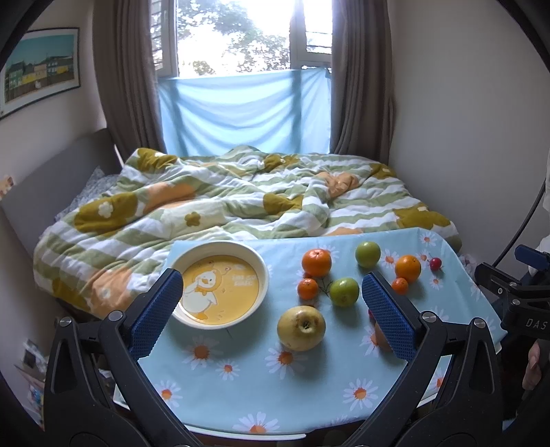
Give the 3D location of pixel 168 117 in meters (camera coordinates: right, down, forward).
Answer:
(-0.816, -0.721, 1.390)

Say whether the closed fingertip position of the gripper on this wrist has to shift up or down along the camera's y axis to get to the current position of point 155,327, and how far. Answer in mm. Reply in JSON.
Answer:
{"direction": "down", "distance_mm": 18}

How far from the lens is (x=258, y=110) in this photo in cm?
145.1

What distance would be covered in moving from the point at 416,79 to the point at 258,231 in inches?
48.67

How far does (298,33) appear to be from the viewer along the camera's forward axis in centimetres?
112.9

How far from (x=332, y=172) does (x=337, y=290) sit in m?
0.971

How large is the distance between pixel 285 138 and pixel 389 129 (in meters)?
0.793

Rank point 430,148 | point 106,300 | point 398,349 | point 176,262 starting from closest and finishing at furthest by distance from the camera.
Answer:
point 398,349
point 176,262
point 106,300
point 430,148

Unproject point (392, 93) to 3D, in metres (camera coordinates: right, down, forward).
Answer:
(0.828, -0.808, 1.135)

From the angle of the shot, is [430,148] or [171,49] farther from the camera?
[171,49]

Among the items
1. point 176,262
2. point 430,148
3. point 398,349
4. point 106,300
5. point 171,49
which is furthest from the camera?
point 171,49

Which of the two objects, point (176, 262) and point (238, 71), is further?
point (238, 71)

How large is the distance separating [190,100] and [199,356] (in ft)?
5.269

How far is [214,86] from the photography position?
1.321m

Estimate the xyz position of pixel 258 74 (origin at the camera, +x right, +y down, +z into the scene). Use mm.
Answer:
(-105, -975, 1302)

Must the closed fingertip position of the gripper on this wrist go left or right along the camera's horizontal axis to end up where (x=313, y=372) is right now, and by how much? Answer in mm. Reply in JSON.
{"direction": "right", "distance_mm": 59}

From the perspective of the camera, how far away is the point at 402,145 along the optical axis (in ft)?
3.851

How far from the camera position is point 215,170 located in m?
1.035

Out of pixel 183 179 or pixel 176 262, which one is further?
pixel 183 179

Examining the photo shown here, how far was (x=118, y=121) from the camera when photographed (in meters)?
1.162

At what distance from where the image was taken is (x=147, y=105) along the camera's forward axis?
3.807 feet

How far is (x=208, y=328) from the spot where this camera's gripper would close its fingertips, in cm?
22.3

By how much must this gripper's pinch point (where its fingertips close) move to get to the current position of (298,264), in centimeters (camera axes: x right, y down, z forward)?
(5.2, 7.6, 29.2)

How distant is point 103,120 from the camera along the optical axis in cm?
115.0

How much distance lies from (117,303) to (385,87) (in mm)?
1837

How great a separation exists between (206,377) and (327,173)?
3.305 feet

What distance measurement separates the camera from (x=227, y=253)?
0.433 m
